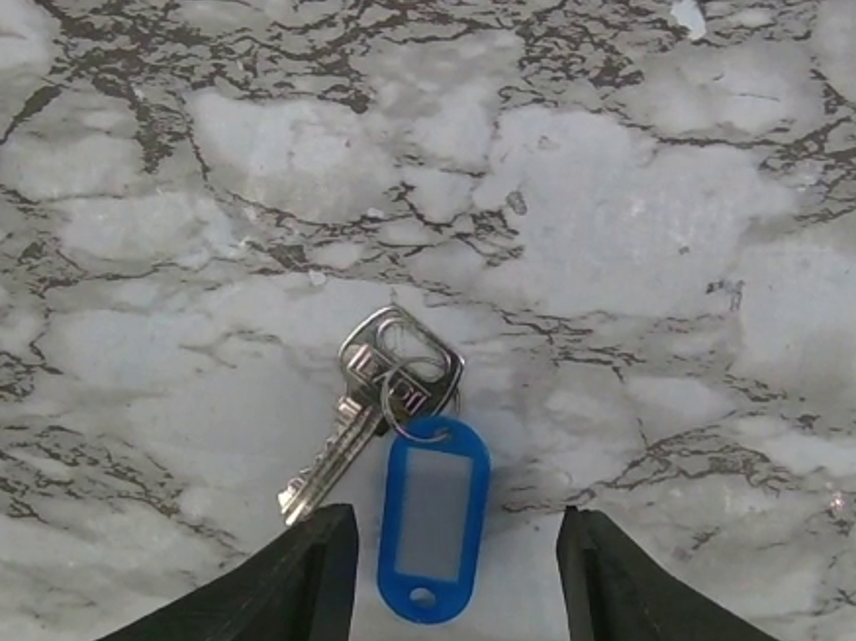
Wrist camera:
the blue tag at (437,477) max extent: 4.9 cm
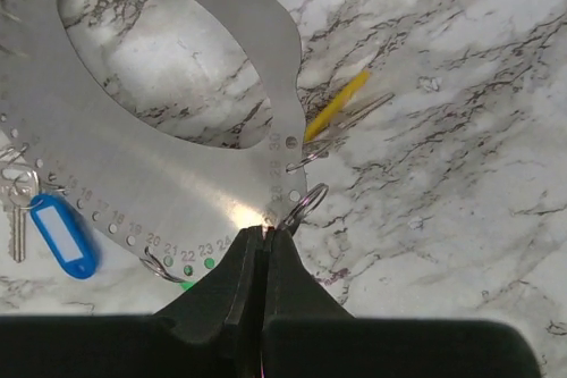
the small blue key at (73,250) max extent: 4.9 cm
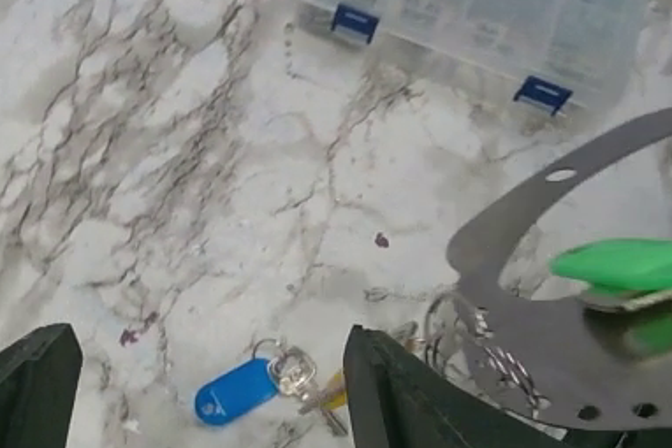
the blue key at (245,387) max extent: 4.2 cm
